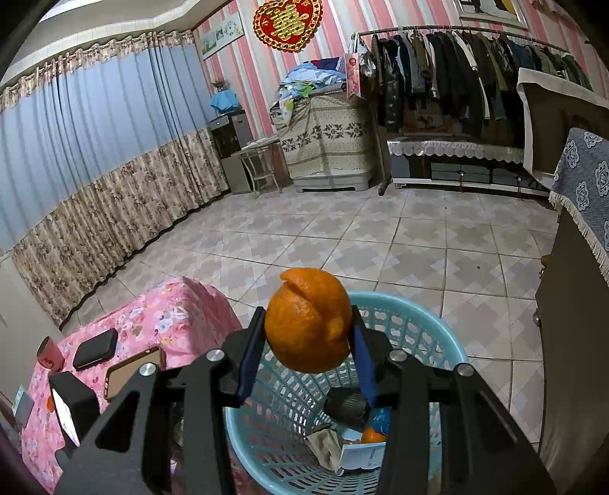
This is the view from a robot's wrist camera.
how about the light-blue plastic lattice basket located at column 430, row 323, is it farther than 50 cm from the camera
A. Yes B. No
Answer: B
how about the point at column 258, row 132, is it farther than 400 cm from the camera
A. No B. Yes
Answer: A
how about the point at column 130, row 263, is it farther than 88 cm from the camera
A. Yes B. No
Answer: A
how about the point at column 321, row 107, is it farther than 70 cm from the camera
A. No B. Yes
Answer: B
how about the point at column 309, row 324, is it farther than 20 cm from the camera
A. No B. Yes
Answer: A
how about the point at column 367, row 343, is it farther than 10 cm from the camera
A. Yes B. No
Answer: B
